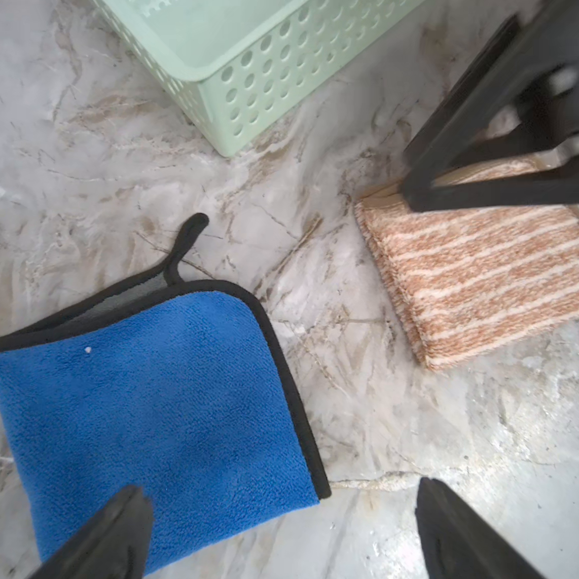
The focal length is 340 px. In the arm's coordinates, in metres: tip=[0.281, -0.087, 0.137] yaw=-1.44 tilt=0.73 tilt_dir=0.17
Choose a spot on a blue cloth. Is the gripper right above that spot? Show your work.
Blue cloth: at (160, 412)
Spot straight below the gripper: (291, 445)
Gap right in the image ≈ -0.077 m
Gap up in the image ≈ 0.017 m
Image right, in the arm's axes = (cos(yaw), sin(yaw)) = (cos(-1.44), sin(-1.44)) = (0.130, -0.991)
Image up, in the arm's axes = (-sin(yaw), cos(yaw)) = (0.991, 0.130)
Move = gap right * image right + gap up * image up = -0.077 * (0.130, -0.991) + 0.017 * (0.991, 0.130) = (0.007, 0.079) m
New position = tip + move = (0.281, -0.087) + (0.007, 0.079) = (0.288, -0.008) m
Distance to move = sqrt(0.007^2 + 0.079^2) = 0.079 m
Lined up (within 0.02 m)? 0.079 >= 0.02, so no
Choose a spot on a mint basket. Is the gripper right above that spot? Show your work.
Mint basket: at (276, 68)
Spot straight below the gripper: (291, 445)
Gap right in the image ≈ -0.007 m
Gap up in the image ≈ 0.209 m
Image right, in the arm's axes = (cos(yaw), sin(yaw)) = (cos(-1.44), sin(-1.44)) = (0.130, -0.991)
Image up, in the arm's axes = (-sin(yaw), cos(yaw)) = (0.991, 0.130)
Move = gap right * image right + gap up * image up = -0.007 * (0.130, -0.991) + 0.209 * (0.991, 0.130) = (0.206, 0.034) m
New position = tip + move = (0.281, -0.087) + (0.206, 0.034) = (0.487, -0.053) m
Distance to move = sqrt(0.206^2 + 0.034^2) = 0.209 m
Lined up (within 0.02 m)? 0.209 >= 0.02, so no
